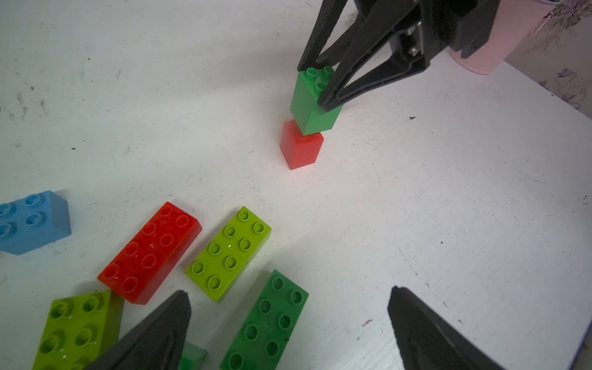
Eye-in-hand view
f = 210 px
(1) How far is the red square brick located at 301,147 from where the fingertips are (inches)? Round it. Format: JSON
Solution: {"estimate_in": 5}
